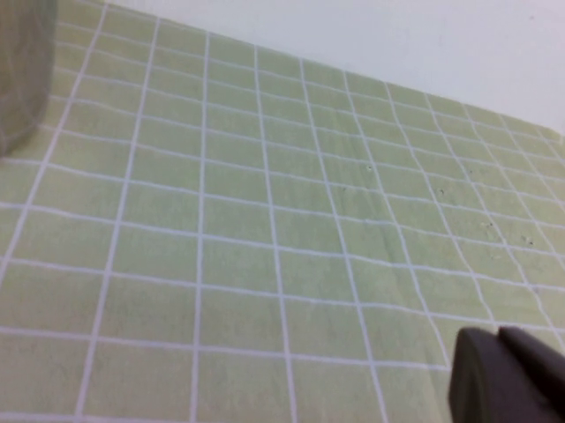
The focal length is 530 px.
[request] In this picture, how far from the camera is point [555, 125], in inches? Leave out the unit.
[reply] 25.2
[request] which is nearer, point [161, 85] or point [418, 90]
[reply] point [161, 85]
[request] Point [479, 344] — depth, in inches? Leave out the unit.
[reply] 4.2
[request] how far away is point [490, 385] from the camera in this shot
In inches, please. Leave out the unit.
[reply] 3.6
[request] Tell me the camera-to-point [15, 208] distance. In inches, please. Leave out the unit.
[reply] 11.6
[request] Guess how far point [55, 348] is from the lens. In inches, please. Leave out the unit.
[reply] 9.6
